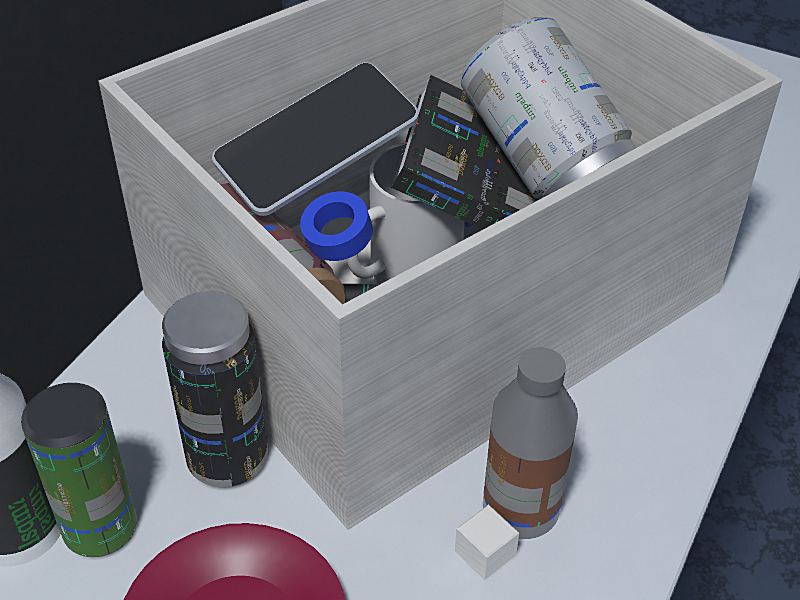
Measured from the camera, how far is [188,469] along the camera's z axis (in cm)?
85.2

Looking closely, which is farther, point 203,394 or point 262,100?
point 262,100

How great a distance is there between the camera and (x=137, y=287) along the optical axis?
4.876 feet

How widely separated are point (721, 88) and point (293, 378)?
40.0 cm

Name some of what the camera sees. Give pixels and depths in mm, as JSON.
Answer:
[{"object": "jar", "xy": [215, 387], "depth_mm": 755}]

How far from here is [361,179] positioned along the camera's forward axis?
106.1 centimetres

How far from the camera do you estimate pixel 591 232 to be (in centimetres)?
78.6

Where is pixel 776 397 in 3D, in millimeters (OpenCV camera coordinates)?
(680, 176, 2052)

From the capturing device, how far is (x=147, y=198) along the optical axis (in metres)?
0.85

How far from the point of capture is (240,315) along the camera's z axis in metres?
0.75

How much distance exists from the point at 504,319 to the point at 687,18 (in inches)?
93.87

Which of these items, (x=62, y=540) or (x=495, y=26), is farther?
(x=495, y=26)

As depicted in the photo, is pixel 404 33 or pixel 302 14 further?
pixel 404 33

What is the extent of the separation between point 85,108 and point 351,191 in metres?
0.38

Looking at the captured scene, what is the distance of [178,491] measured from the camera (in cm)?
83.8

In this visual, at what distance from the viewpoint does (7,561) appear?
2.586 ft

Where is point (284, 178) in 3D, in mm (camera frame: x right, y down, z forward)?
(-89, -93, 873)

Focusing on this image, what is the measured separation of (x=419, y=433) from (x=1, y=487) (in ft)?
0.92
